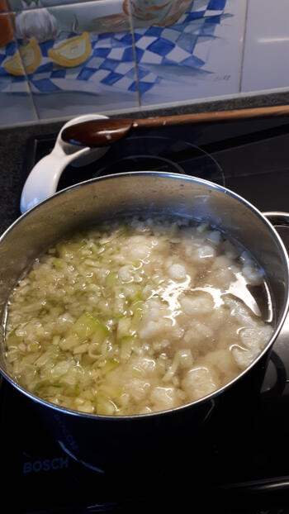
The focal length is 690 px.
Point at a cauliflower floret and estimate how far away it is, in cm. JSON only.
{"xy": [200, 382], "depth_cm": 55.7}
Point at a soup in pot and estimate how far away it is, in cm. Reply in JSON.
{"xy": [137, 316], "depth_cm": 60.0}
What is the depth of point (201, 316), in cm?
59.9
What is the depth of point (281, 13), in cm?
78.1
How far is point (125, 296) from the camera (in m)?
0.62
